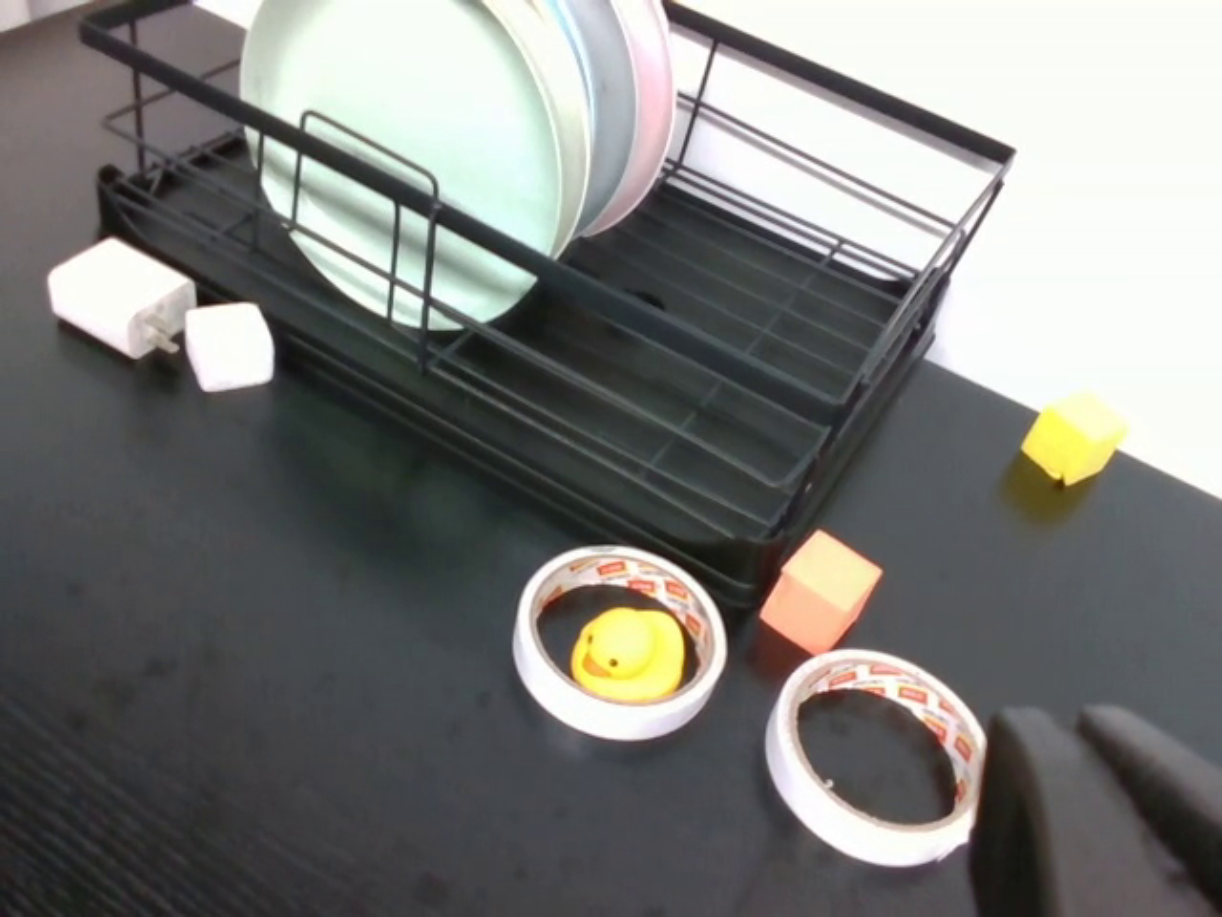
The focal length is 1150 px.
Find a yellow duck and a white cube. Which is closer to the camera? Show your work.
Yellow duck: pixel (631, 650), depth ~ 48.1 cm
White cube: pixel (231, 352), depth ~ 57.6 cm
Compare the depths: 48.1 < 57.6
Closer to the camera: yellow duck
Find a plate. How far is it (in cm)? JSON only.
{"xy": [464, 86], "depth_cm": 57.8}
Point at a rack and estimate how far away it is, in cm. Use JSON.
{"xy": [728, 444], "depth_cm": 63.5}
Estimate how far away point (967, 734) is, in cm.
51.9
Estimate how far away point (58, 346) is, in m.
0.582
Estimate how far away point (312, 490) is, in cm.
55.2
